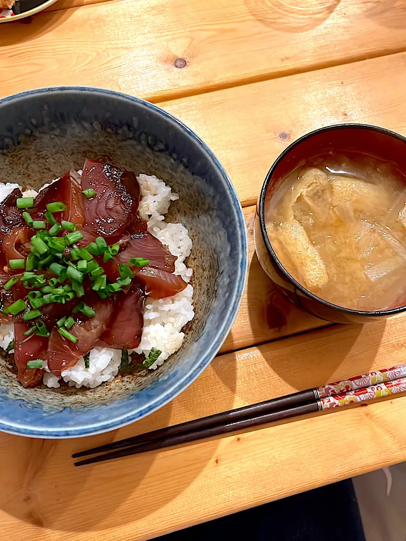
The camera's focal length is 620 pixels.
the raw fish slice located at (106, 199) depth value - 34.6 cm.
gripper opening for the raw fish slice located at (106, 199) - 2.9 cm.
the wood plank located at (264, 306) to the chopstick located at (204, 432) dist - 8.2 cm.
